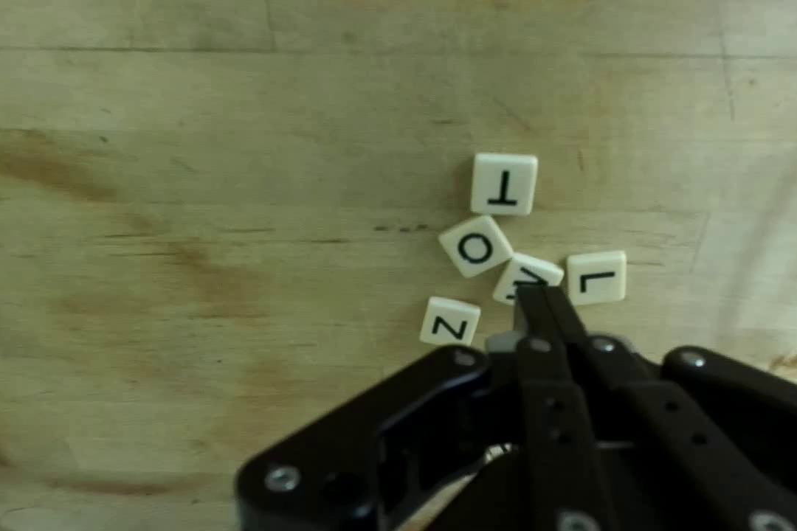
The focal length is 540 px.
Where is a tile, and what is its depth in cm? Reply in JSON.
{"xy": [450, 321], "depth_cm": 19.1}
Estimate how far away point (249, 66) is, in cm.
15.0
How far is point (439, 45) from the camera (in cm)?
14.5
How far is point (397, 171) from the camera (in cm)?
16.5
